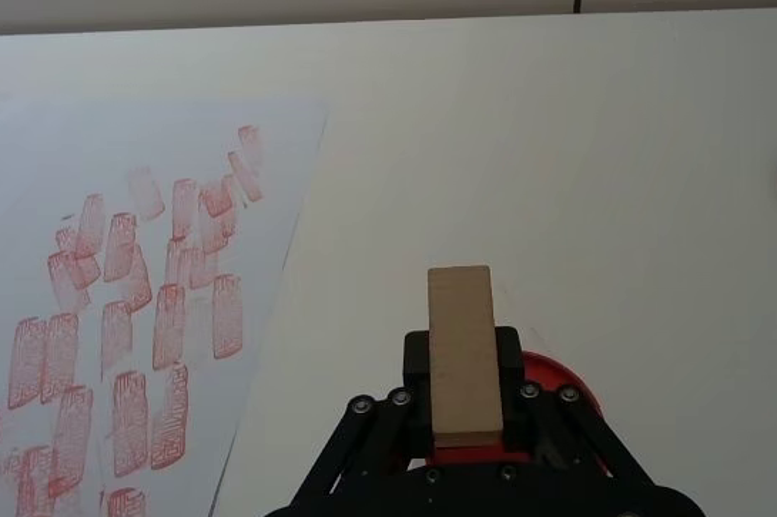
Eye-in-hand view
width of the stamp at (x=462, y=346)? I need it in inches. 0.7
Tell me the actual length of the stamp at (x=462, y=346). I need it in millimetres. 48
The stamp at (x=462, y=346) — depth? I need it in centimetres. 15.2
